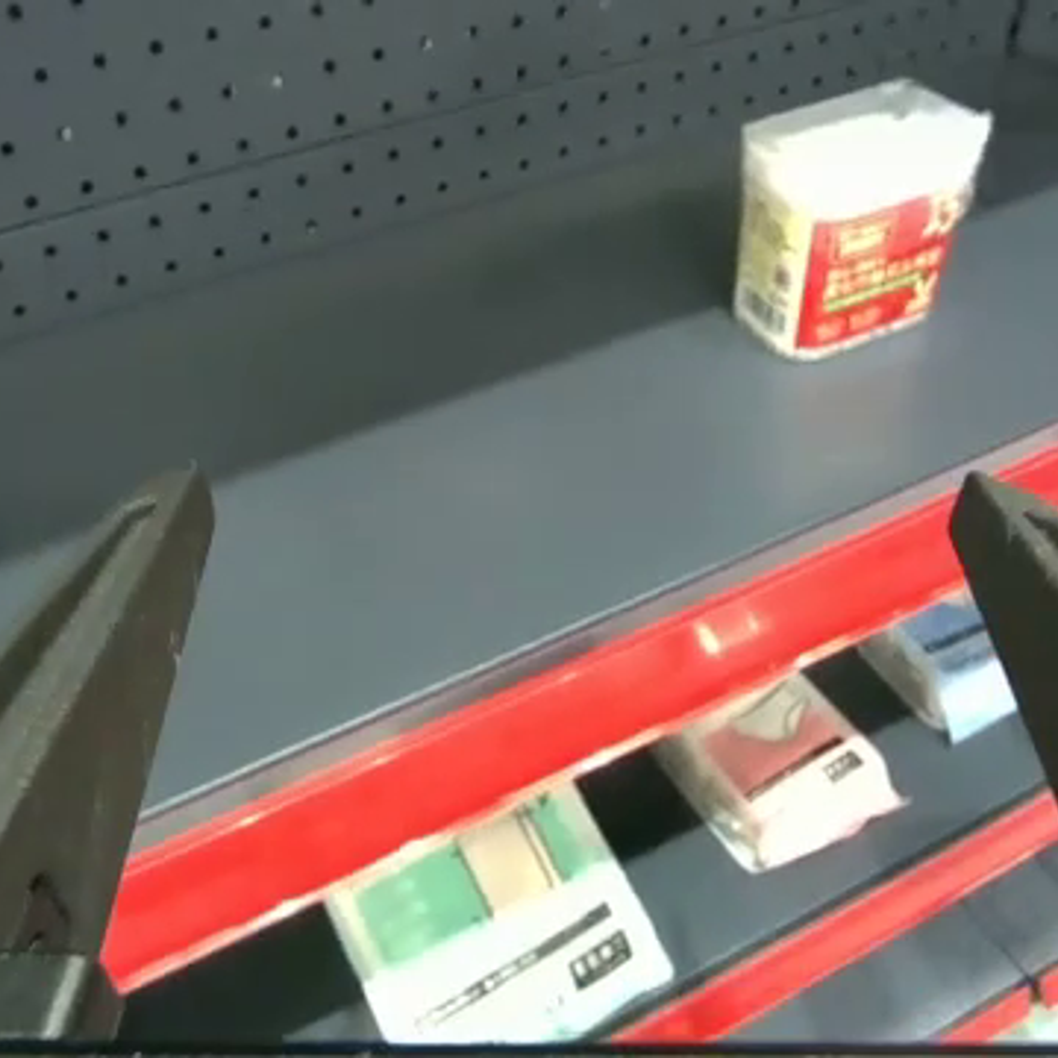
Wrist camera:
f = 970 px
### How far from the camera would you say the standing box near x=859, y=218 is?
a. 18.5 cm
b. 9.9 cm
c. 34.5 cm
c. 34.5 cm

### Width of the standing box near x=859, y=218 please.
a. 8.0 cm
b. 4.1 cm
a. 8.0 cm

